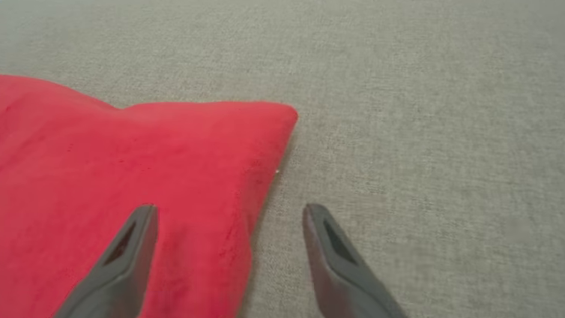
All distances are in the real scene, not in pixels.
Operator: Tell me how far it is between point (168,150) and point (49,117).
Robot: roughly 6.4 cm
Operator: Tell me how far it is between point (488,35) and point (76,151).
Robot: roughly 23.9 cm
Operator: Tell me how far it is between point (546,191) and point (324,168).
Robot: roughly 8.7 cm
Operator: How far back from the lens is point (546,191)?
Robot: I'd estimate 15.3 cm.
Operator: Find the depth of point (117,175).
Robot: It's about 14.5 cm away.
Operator: Which lies at a shorter distance from the camera: point (488,35) or point (76,151)?
Robot: Point (76,151) is closest.
Operator: Point (49,117) is how far from the camera?
Robot: 16.4 cm, roughly.
